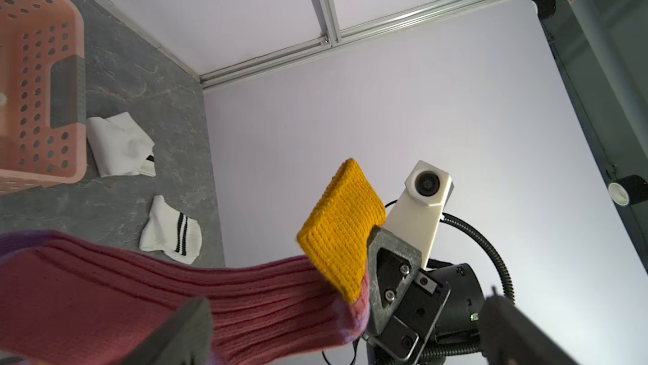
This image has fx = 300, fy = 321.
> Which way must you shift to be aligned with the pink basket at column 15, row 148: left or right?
Left.
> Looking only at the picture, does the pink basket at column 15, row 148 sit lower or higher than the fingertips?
Higher.
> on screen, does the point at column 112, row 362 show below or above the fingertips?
Below.
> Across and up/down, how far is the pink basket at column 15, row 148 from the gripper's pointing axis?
Left by 35.0 centimetres, then down by 6.6 centimetres.
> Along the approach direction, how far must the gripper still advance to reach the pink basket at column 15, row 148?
22.8 centimetres.
